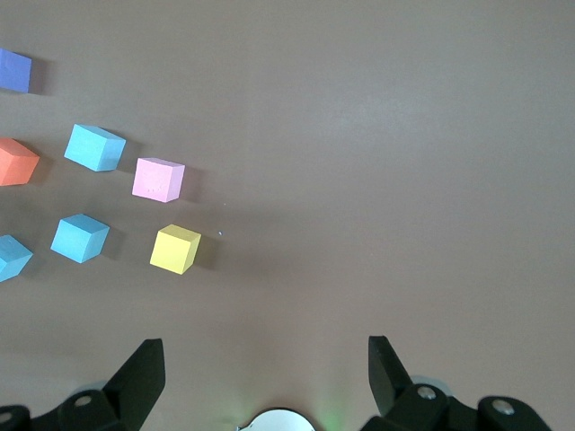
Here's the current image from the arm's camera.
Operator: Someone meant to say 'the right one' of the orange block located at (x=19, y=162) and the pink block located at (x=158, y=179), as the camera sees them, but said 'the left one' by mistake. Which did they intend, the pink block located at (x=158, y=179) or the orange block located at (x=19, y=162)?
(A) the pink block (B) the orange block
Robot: A
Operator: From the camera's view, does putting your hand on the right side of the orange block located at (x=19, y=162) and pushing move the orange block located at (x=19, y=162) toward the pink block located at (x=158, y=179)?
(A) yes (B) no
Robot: B
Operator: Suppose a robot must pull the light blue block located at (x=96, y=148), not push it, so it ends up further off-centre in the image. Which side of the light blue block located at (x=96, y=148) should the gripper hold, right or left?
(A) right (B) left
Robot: B
